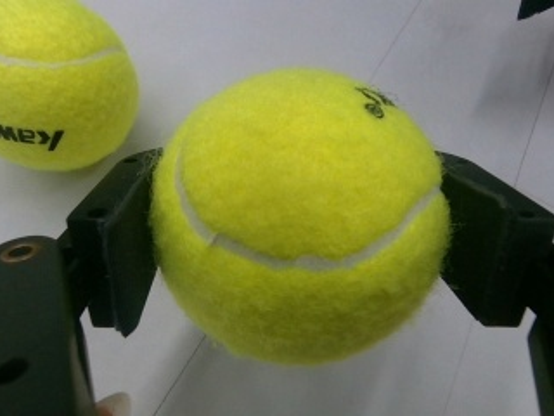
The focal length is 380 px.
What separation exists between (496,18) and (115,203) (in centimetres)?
28.7

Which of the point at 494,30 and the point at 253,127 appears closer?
the point at 253,127

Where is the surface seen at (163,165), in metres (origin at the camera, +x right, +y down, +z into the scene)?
(-0.027, -0.010, 0.090)

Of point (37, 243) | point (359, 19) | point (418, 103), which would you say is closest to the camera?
point (37, 243)

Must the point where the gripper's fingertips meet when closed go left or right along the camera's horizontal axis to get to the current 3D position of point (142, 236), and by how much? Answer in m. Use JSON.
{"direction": "left", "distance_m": 0.034}

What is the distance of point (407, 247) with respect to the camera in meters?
0.078

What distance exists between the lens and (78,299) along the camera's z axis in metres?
0.076

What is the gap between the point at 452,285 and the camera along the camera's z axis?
9.6 cm

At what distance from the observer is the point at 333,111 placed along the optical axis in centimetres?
8.1

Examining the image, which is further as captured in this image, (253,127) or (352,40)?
(352,40)

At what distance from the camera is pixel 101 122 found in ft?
0.444

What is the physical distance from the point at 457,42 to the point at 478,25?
0.028 meters

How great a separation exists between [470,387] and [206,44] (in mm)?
210

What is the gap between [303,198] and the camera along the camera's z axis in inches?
2.91

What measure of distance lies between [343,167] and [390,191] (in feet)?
0.037

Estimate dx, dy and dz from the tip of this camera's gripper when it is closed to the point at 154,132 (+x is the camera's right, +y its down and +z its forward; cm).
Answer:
(-6.1, -3.2, 7.4)

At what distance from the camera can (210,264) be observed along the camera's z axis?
7.8 cm

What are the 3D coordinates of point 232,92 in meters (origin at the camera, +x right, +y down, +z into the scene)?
(-0.010, -0.026, 0.086)

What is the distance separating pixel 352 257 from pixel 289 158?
23 mm

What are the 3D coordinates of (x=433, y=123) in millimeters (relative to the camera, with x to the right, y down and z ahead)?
(86, -46, 209)

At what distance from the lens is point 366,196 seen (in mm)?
76

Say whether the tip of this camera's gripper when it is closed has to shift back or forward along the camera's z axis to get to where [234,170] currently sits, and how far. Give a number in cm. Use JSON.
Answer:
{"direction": "back", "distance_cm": 3.1}

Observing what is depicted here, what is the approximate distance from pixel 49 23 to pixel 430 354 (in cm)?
18.5

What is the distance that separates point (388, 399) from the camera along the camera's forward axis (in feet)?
0.468

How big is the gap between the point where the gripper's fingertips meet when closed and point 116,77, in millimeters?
81

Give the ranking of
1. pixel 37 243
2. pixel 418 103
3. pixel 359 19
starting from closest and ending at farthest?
pixel 37 243, pixel 418 103, pixel 359 19

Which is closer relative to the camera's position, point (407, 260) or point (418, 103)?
point (407, 260)
